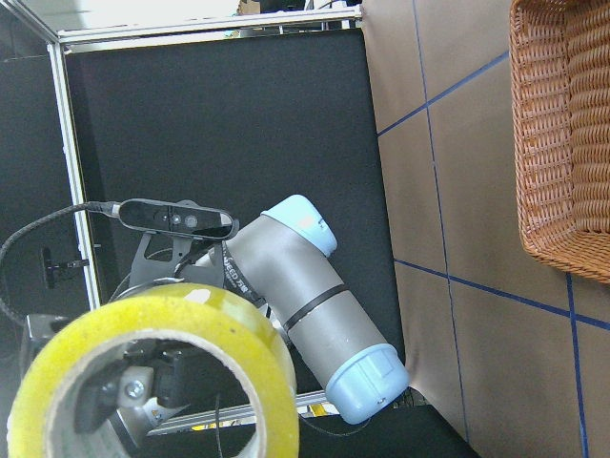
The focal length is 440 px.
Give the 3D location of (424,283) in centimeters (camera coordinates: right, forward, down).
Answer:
(31.3, 116.5, 14.9)

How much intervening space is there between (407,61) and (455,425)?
90.4cm

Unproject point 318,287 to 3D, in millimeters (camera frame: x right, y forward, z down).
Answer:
(12, 419, 57)

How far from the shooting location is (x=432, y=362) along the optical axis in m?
1.19

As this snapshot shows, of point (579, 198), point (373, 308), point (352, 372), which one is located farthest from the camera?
point (373, 308)

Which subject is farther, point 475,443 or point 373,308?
point 373,308

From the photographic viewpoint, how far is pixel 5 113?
1289 millimetres

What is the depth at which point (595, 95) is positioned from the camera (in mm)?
519

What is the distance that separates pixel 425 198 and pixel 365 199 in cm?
34.2

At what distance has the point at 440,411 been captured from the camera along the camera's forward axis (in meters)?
1.19

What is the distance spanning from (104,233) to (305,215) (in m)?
1.08

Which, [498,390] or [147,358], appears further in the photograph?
[498,390]

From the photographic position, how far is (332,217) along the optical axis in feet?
4.61

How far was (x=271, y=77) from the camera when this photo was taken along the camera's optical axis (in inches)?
53.95

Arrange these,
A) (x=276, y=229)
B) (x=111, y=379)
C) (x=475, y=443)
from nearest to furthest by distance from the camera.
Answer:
(x=111, y=379) → (x=276, y=229) → (x=475, y=443)

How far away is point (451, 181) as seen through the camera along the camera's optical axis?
3.066 ft

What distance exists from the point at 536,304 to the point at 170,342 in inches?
25.00

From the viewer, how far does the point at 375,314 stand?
1425 mm

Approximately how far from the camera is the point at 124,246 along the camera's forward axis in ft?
4.40

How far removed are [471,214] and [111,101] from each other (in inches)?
42.50

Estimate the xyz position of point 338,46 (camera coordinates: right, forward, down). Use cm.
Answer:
(10.3, 138.5, -56.9)

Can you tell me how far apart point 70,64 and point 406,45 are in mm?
978

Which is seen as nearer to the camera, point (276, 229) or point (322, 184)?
point (276, 229)
